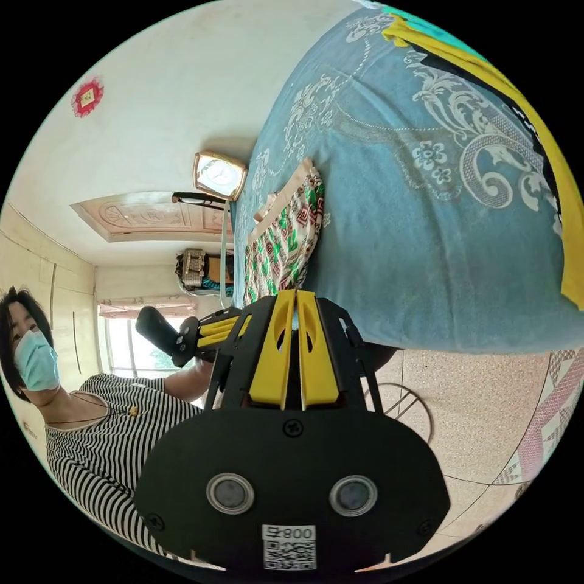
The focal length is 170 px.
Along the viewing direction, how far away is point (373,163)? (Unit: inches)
6.3 in
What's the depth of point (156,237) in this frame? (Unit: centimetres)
174.7 cm
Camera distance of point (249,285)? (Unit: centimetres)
68.1 cm
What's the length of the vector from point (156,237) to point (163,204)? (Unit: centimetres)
75.9 cm
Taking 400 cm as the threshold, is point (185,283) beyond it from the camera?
no
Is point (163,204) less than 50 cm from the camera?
no
